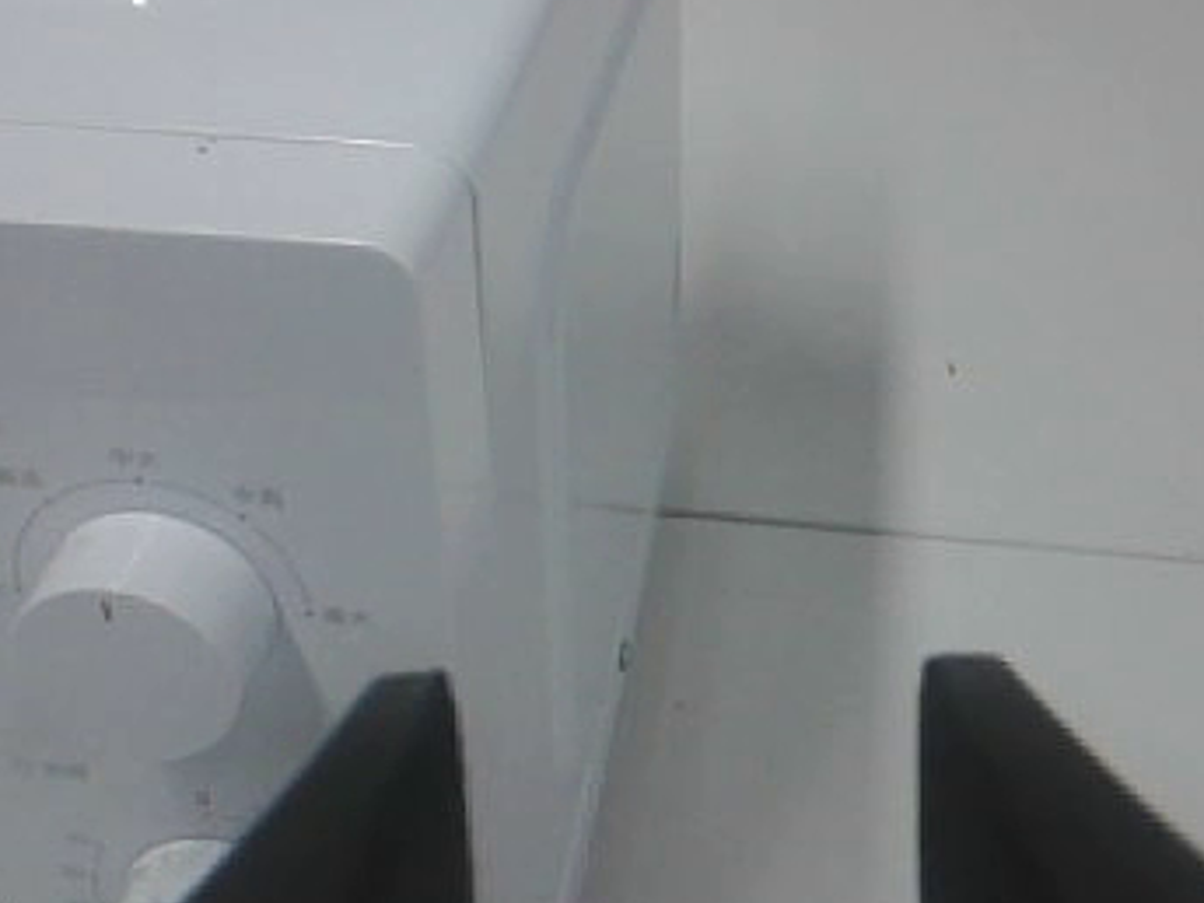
### Does the round button located at (x=148, y=628) measure less than 2 cm from side to side?
No.

